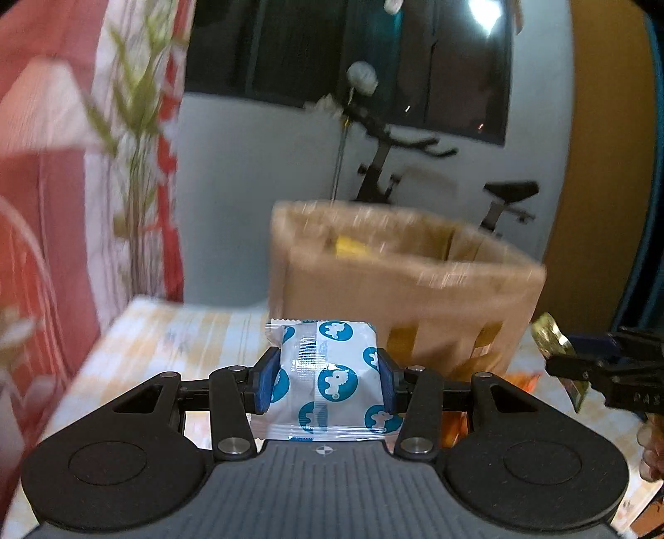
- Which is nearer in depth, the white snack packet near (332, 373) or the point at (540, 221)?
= white snack packet near (332, 373)
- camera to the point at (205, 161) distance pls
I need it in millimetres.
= 1031
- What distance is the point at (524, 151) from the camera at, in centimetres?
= 110.4
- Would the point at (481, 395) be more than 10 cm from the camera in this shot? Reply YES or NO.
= NO.
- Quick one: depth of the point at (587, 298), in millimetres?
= 656
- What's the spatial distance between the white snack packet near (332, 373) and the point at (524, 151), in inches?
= 58.3
